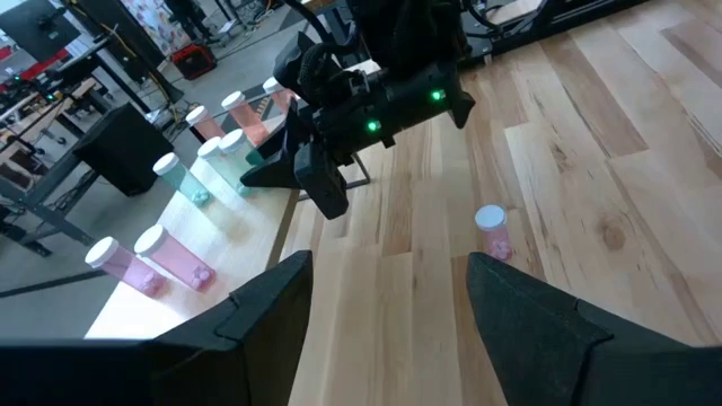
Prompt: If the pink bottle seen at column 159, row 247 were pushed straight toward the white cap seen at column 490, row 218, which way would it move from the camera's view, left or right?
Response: Right.

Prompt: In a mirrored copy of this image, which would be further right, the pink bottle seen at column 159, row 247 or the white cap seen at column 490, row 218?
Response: The pink bottle.

